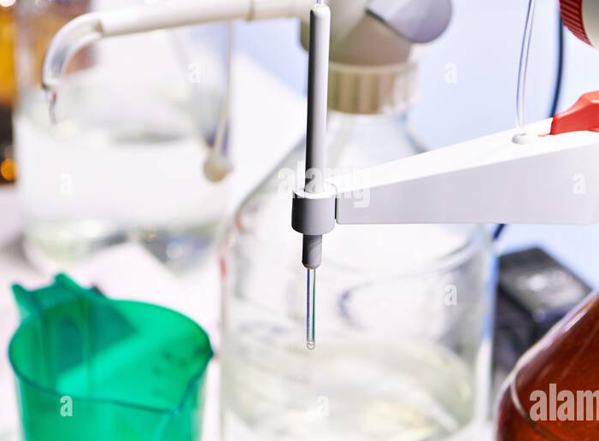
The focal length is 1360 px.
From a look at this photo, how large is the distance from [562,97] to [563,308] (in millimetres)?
495

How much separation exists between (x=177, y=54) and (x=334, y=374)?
0.32 meters

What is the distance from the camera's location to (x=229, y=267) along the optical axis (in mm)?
638

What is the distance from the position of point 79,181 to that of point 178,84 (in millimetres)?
105

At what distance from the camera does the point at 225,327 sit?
2.13 ft

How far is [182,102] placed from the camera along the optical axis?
35.2 inches

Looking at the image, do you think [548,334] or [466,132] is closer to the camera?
[548,334]

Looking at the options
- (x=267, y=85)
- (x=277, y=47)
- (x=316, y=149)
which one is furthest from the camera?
(x=277, y=47)

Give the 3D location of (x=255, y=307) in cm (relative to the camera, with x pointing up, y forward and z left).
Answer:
(-4, 64, 2)

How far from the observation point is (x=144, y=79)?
90cm

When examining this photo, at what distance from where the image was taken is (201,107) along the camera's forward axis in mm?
878

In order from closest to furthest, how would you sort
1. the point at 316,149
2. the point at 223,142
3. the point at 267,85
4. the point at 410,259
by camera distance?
1. the point at 316,149
2. the point at 410,259
3. the point at 223,142
4. the point at 267,85

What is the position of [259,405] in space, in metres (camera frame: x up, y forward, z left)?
(-0.09, 0.64, 0.02)

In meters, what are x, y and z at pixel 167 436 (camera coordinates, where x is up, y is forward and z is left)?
(-0.09, 0.54, 0.05)

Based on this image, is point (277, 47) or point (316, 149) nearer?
point (316, 149)

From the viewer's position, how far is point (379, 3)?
54 cm

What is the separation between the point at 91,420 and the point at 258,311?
0.13 meters

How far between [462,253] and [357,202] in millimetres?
229

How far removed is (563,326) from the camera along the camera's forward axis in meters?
0.52

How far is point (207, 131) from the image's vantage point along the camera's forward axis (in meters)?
0.87

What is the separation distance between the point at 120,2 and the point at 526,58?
1.53ft

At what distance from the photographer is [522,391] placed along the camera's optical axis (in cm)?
51

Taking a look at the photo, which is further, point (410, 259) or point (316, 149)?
point (410, 259)
